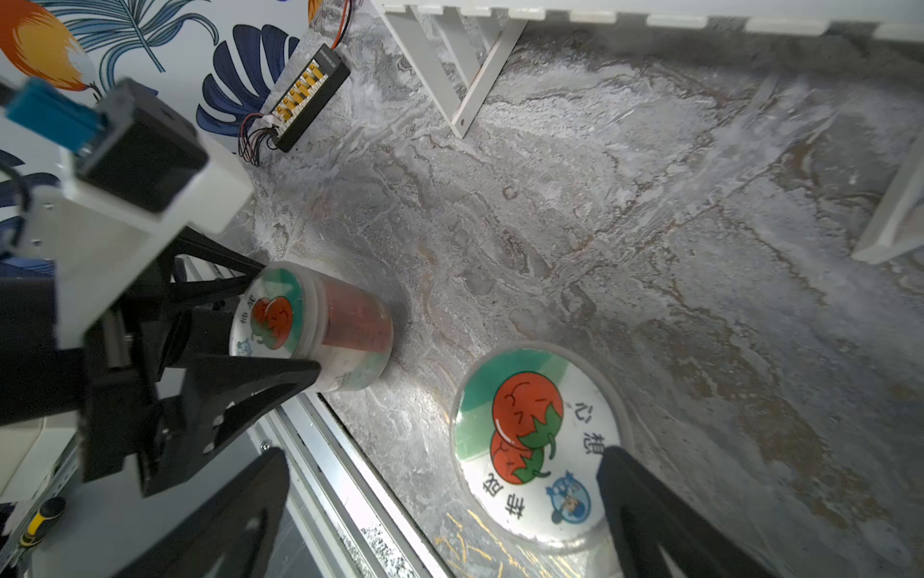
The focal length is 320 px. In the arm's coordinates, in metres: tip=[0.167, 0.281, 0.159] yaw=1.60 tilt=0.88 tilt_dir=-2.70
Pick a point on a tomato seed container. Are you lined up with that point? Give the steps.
Tomato seed container: at (303, 314)
Going straight down, the gripper lands at: (511, 442)
Error right in the image ≈ -0.124 m
Error up in the image ≈ 0.065 m
Image right, in the arm's axes = (cos(yaw), sin(yaw)) = (cos(1.60), sin(1.60)) = (-0.029, 1.000)
Image up, in the arm's axes = (-sin(yaw), cos(yaw)) = (-1.000, -0.029)
Move = error right × image right + error up × image up = -0.124 × (-0.029, 1.000) + 0.065 × (-1.000, -0.029) = (-0.061, -0.126) m
Target = tip + move = (0.167, 0.281) + (-0.061, -0.126) = (0.106, 0.155) m
Length of the move = √((-0.061)² + (-0.126)²) = 0.140 m
Lined up (within 0.02 m)? 0.140 ≥ 0.02, so no
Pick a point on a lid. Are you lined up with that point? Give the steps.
Lid: at (537, 422)
Going straight down, the gripper lands at: (511, 442)
Error right in the image ≈ 0.013 m
Error up in the image ≈ 0.008 m
Image right, in the arm's axes = (cos(yaw), sin(yaw)) = (cos(1.60), sin(1.60)) = (-0.029, 1.000)
Image up, in the arm's axes = (-sin(yaw), cos(yaw)) = (-1.000, -0.029)
Move = error right × image right + error up × image up = 0.013 × (-0.029, 1.000) + 0.008 × (-1.000, -0.029) = (-0.008, 0.013) m
Target = tip + move = (0.167, 0.281) + (-0.008, 0.013) = (0.159, 0.294) m
Length of the move = √((-0.008)² + 0.013²) = 0.015 m
Lined up (within 0.02 m)? 0.015 < 0.02, so yes
